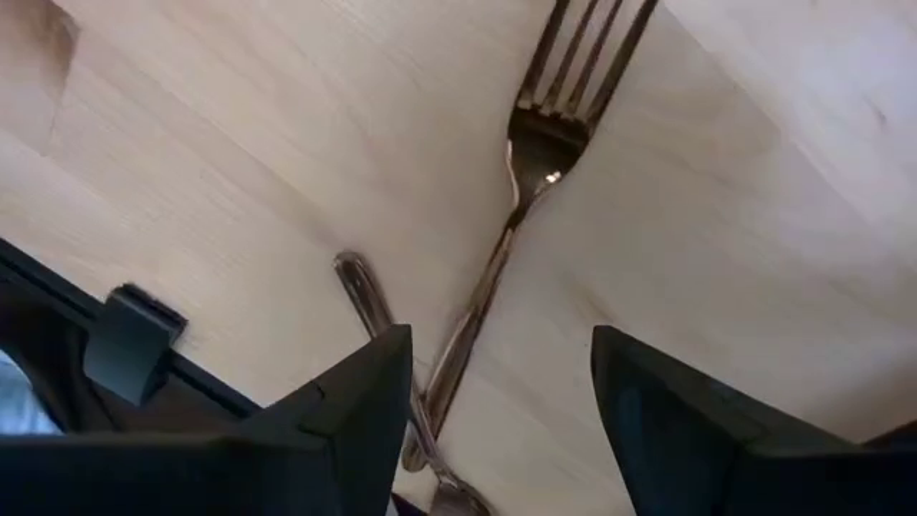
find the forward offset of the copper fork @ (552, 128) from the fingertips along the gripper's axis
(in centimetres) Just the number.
1.7
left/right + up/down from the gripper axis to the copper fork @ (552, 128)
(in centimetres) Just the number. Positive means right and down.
1.1, -4.7
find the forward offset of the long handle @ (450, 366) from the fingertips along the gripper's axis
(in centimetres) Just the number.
3.4
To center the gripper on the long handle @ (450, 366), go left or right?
left
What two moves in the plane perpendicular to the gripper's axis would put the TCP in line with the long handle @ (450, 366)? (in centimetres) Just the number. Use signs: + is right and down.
-1.4, 3.0
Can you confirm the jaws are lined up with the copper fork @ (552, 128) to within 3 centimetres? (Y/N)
N
